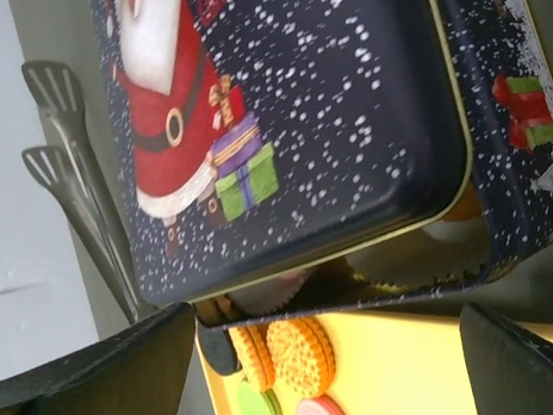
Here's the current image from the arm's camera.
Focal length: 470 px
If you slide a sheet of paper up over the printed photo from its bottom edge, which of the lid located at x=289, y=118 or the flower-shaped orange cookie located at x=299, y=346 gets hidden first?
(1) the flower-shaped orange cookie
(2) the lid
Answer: 1
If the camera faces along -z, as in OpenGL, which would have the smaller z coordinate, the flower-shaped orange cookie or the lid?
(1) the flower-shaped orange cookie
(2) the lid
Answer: 1
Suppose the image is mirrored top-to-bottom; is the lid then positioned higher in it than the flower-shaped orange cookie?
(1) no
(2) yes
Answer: 1
